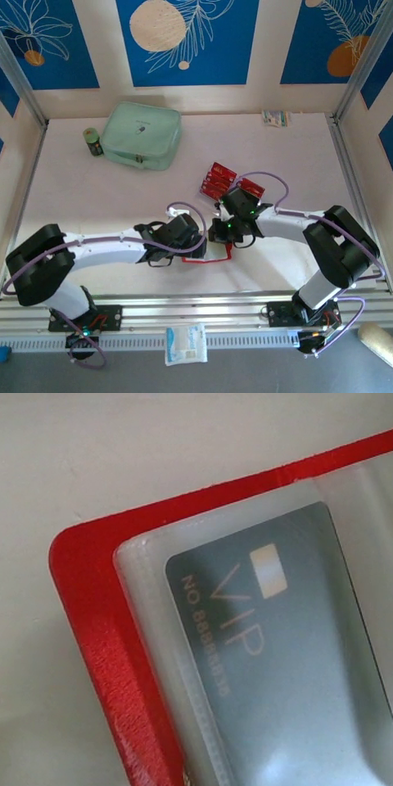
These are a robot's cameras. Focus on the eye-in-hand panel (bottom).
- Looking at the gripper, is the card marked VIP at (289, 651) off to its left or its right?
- right
